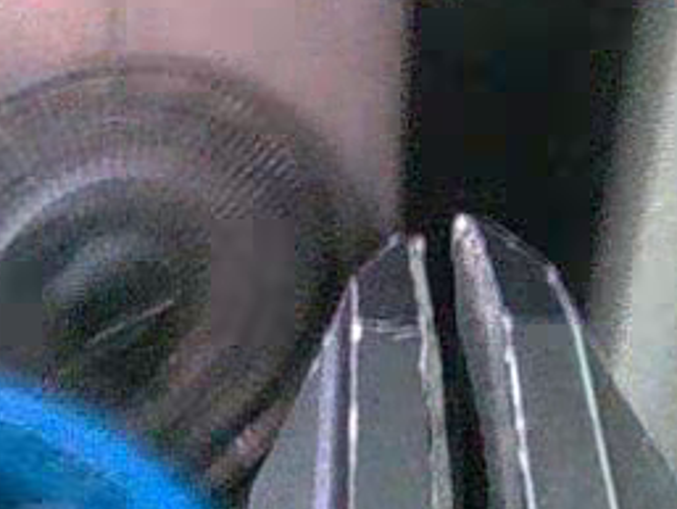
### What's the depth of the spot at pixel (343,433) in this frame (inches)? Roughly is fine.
3 inches from the camera.

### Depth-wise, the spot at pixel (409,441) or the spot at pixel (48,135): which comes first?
The spot at pixel (409,441) is closest.

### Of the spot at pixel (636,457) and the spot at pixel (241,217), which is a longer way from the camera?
the spot at pixel (241,217)

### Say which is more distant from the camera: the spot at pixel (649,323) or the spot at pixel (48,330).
Probably the spot at pixel (48,330).

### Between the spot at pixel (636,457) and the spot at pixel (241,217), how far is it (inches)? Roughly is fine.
~26 inches

